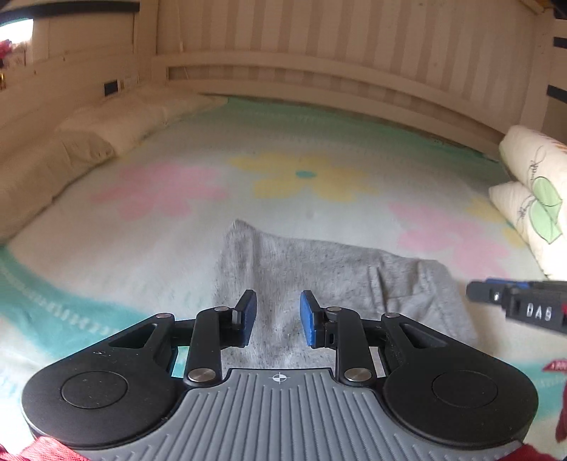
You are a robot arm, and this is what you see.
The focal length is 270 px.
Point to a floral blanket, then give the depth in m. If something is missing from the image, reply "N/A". (184, 213), 0.461 m
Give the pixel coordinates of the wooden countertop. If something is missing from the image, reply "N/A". N/A
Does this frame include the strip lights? no
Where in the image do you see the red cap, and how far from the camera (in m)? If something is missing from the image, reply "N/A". N/A
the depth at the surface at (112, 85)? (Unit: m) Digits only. 0.859
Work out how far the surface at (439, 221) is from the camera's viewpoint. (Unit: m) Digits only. 0.507
